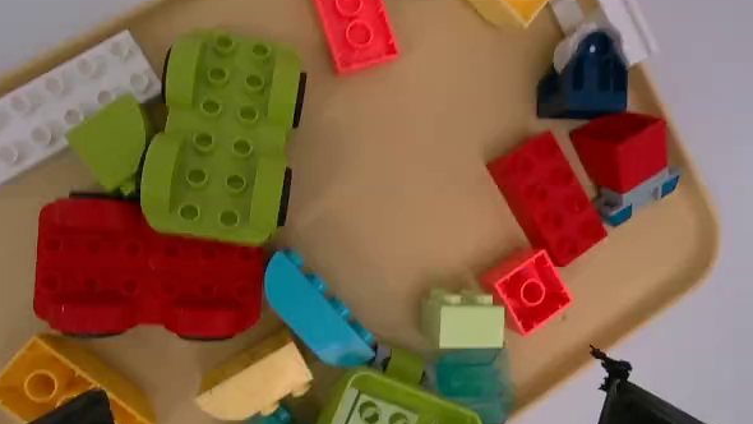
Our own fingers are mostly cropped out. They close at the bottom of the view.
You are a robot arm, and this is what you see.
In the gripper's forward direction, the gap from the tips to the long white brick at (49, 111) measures 0.151 meters.
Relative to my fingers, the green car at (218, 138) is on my left.
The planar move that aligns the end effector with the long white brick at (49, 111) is 0.137 meters left and 0.023 meters up.
